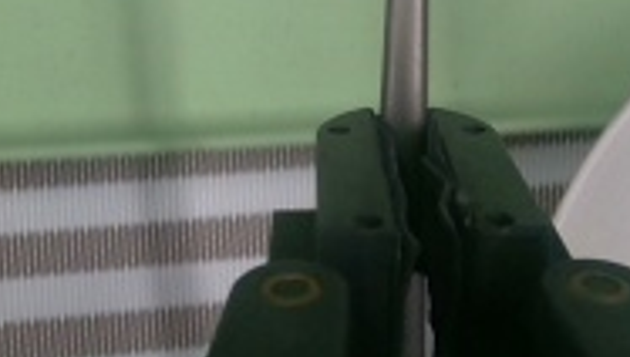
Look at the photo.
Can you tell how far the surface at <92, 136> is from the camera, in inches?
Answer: Roughly 7.5 inches.
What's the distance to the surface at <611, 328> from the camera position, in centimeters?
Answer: Roughly 6.6 centimeters from the viewpoint.
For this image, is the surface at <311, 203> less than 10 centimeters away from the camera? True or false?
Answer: false
